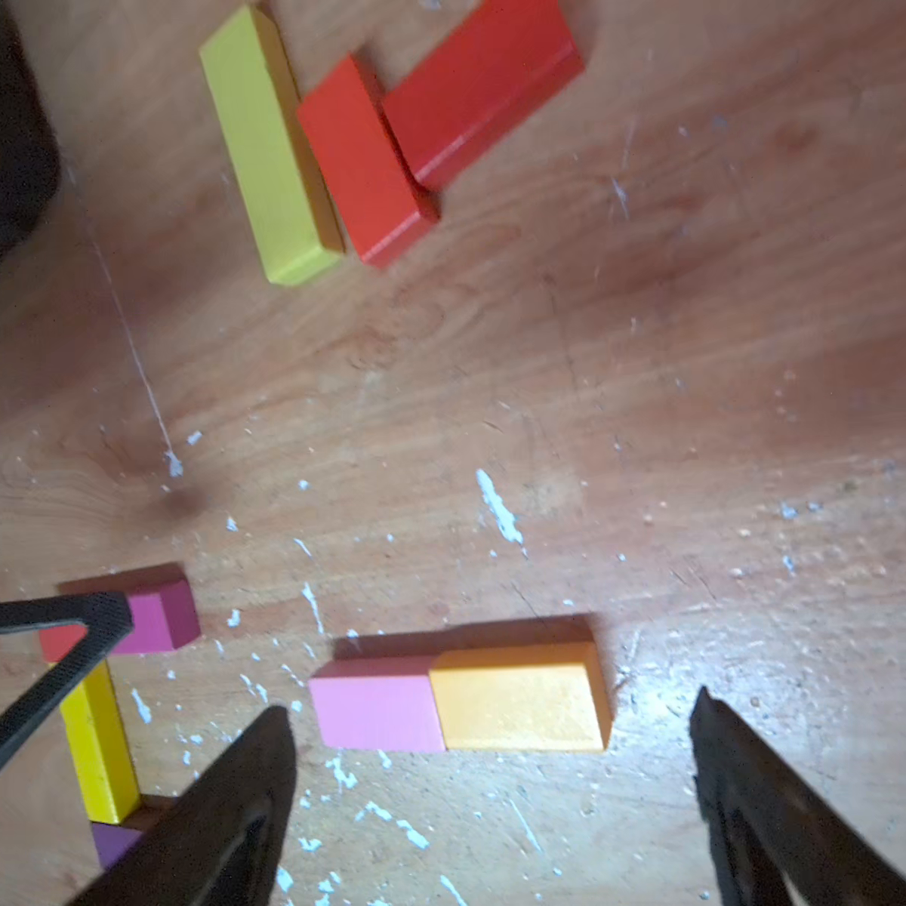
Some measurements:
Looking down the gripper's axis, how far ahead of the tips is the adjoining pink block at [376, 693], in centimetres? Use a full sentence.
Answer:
Measured along the approach axis, the fingertips are short of the adjoining pink block at [376, 693] by 7.5 centimetres.
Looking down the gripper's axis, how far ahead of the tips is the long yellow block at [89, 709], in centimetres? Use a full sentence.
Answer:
Measured along the approach axis, the fingertips are short of the long yellow block at [89, 709] by 13.4 centimetres.
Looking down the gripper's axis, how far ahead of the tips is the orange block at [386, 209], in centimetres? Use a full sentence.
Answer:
Measured along the approach axis, the fingertips are short of the orange block at [386, 209] by 12.9 centimetres.
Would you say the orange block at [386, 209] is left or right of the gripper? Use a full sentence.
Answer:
Relative to my fingers, the orange block at [386, 209] is on my left.
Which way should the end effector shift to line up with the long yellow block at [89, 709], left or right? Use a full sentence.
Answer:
Compared with the jaws, the long yellow block at [89, 709] is off to the left.
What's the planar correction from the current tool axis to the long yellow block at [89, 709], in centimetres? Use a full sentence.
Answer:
The sideways and vertical offset from the gripper's axis to the long yellow block at [89, 709] is 23.6 centimetres left and 17.0 centimetres down.
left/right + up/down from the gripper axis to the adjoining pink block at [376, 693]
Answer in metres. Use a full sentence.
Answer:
The sideways and vertical offset from the gripper's axis to the adjoining pink block at [376, 693] is 0.048 metres left and 0.082 metres down.
